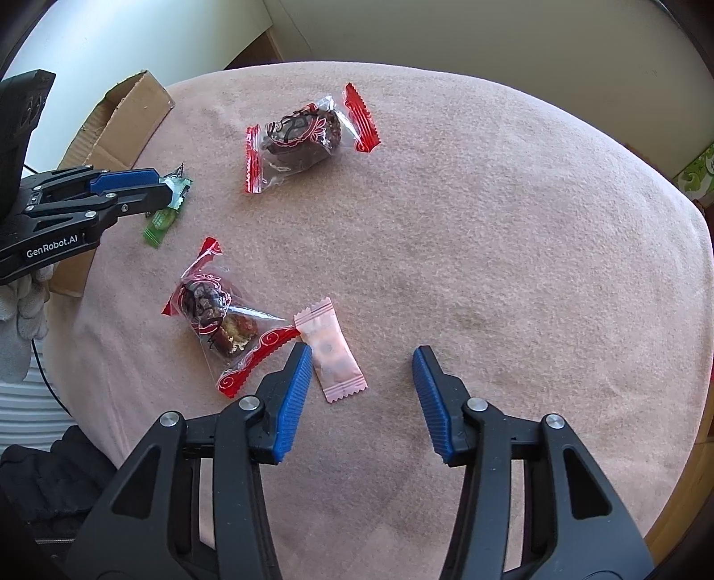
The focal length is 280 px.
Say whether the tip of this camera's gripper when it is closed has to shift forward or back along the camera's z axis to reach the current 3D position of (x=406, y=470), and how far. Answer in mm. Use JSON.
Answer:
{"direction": "back", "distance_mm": 20}

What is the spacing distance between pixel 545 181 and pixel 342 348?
5.98 inches

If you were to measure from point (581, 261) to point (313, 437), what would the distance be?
0.568 ft

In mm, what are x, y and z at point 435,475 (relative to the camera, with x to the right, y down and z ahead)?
(38, 94, 106)

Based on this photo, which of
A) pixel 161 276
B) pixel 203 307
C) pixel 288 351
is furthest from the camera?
pixel 161 276

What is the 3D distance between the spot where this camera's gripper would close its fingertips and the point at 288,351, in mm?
37

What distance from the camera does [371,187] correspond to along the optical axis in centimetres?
14.8

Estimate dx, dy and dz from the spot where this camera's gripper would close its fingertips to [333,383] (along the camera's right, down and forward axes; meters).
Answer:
(-0.013, 0.012, -0.003)

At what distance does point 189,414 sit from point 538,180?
256mm

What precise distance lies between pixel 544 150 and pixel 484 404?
162 mm

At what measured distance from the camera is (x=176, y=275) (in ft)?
0.515

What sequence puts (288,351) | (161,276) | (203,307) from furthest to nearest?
(161,276) > (288,351) > (203,307)

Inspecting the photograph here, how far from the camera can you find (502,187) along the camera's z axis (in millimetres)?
135

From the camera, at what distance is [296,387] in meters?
0.089

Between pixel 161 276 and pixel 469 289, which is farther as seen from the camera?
pixel 161 276

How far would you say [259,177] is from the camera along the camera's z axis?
15.0 cm

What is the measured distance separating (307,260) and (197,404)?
11.1 cm

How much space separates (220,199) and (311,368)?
0.420 feet

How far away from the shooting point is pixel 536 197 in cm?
13.0

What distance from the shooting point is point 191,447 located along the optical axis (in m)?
0.056

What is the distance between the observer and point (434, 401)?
0.262 ft

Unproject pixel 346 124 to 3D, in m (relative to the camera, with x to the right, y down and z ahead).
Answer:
(-0.006, -0.087, 0.134)

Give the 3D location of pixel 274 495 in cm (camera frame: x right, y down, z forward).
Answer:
(-4.7, 11.9, 11.4)

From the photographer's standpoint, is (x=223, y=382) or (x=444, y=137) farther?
(x=444, y=137)

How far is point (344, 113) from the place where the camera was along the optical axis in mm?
135

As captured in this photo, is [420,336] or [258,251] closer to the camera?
[420,336]

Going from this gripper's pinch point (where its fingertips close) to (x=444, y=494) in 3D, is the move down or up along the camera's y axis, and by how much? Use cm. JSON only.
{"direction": "down", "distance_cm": 7.0}
